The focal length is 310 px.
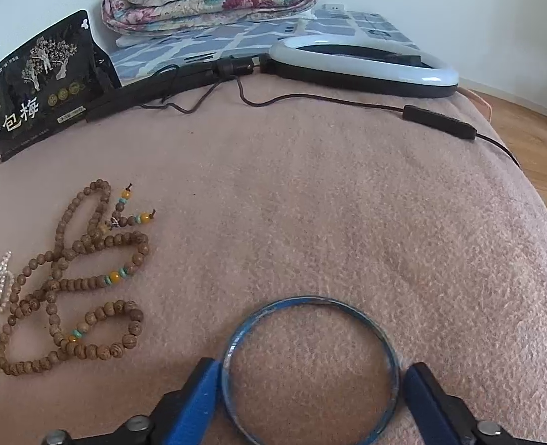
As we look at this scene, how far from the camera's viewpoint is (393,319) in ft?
0.391

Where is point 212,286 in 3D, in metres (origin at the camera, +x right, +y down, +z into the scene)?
(-0.029, 0.029, 0.139)

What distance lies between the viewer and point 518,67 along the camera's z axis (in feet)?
3.504

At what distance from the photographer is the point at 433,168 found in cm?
19.5

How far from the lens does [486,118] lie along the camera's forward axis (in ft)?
1.040

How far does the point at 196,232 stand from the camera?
0.544 feet

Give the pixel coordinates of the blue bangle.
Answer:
(307, 304)

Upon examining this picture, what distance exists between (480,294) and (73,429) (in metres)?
0.205

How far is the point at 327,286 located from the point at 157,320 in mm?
80

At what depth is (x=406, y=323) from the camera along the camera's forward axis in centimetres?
11.7

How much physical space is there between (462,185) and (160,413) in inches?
8.39

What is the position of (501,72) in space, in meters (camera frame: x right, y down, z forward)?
(1.113, -0.859, 1.133)

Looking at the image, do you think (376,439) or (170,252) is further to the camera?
(170,252)

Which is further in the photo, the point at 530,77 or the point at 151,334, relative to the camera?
the point at 530,77

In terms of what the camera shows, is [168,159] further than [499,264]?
Yes

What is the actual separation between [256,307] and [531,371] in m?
0.134

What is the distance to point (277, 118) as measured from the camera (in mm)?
257

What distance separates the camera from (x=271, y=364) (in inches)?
4.35
